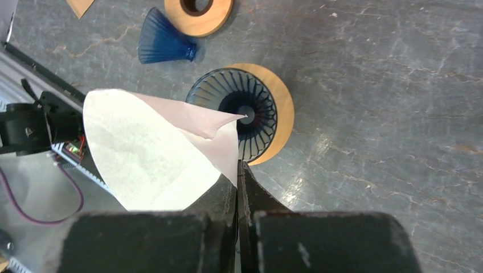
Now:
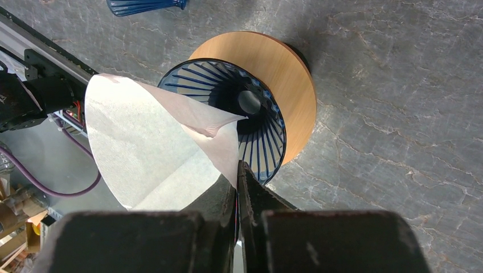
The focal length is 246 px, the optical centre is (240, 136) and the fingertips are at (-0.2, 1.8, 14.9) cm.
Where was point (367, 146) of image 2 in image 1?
[333, 165]
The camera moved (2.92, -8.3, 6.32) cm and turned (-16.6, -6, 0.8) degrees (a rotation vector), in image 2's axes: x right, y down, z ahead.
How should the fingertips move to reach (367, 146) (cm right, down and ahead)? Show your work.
In image 1: (333, 165)
Lens distortion: small
Without the rotation = (333, 165) rotated by (16.6, 6, -0.8) degrees = (365, 91)
Disparity in y = 91 - 146 = -55 px
Pixels from centre = 91 - 136 = -45 px
Depth = (focal length * move down - pixels from centre * move ahead) / disparity = (246 * (-8.3) - (-45) * 6.32) / (-55) = (-2041.8 - (-284.4)) / (-55) = -1757.4 / (-55) = 32.0 cm
Right of the camera = (x - centre x) * depth / focal length = (367 - 240) * 32.0 / 246 = 16.5 cm
Down from the camera = (y - centre y) * depth / focal length = (146 - 136) * 32.0 / 246 = 1.3 cm
Offset = (right, down, depth) - fingertips = (16.5, 1.3, 32.0) - (-0.2, 1.8, 14.9) = (16.7, -0.5, 17.1) cm
Would the fingertips close on that exact spot? no
